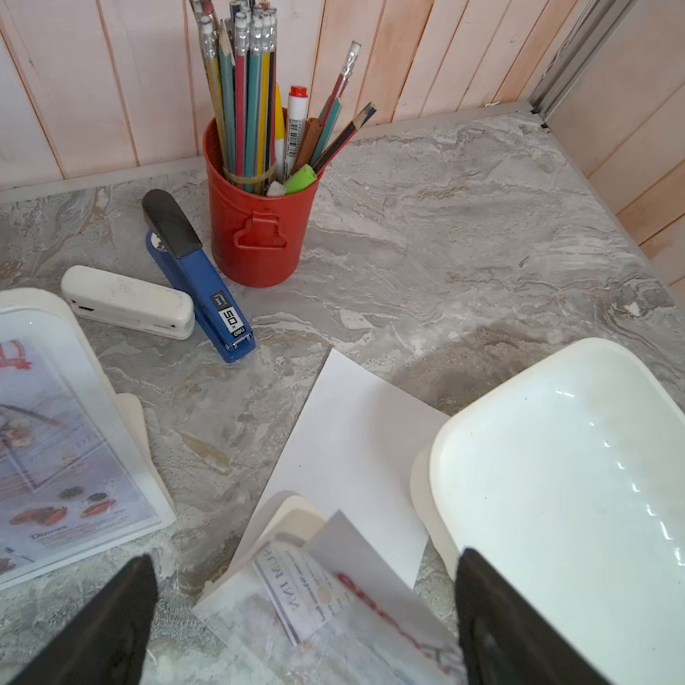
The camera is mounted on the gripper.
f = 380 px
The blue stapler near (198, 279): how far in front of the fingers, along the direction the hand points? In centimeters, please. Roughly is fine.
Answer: 24
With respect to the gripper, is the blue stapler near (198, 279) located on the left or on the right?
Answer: left
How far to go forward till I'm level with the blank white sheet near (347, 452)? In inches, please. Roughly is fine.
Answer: 8
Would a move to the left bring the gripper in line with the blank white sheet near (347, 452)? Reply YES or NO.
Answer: NO
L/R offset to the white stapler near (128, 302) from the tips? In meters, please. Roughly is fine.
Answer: left by 0.14
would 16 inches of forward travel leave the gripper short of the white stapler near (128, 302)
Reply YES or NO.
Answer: NO
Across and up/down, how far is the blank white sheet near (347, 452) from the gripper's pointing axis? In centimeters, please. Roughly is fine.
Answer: right by 4; down by 13
